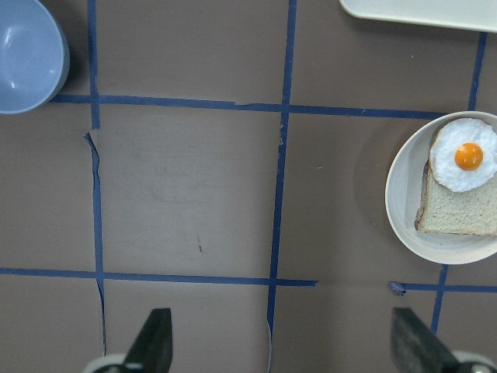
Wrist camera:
If the gripper's fingertips can travel only 20 centimetres, is the plate at (446, 249) within reach?
[A] Yes
[B] No
B
Down or up: in the picture, where is the egg-topped slice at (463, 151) compared with the bread?
[A] up
[B] down
A
Which way, right or left, should the bread be shifted to be centred horizontally in the image?
[A] right
[B] left
B
Along the horizontal axis, does the egg-topped slice sit right of the gripper?
[A] Yes
[B] No
A
